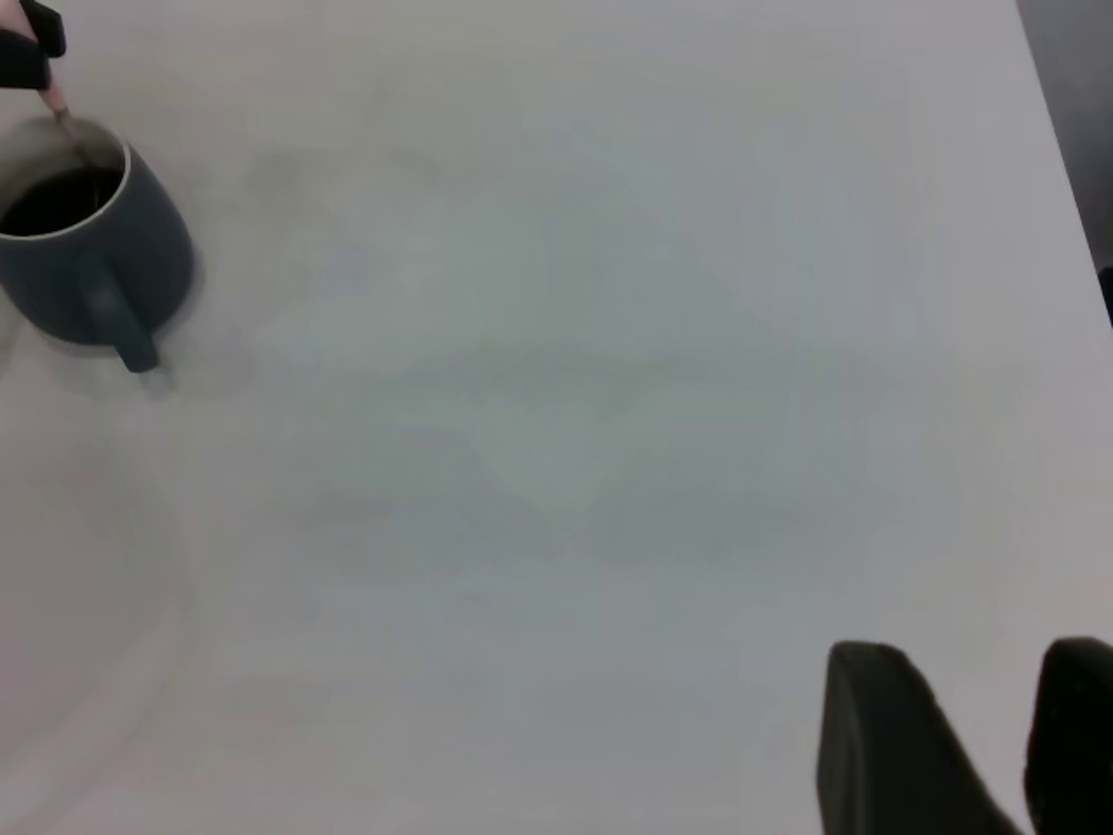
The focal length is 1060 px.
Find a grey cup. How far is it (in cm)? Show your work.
Position in the image: (94, 246)
Edges: (98, 124), (98, 345)
Span in the image = 345 - 124 = 221 px
True span ≈ 10.8 cm
Depth = focal length * true span / span in the image = 1060 * 10.8 / 221 = 51.8 cm
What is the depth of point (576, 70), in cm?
65.4
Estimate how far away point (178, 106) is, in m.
0.635
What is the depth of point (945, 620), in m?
0.483
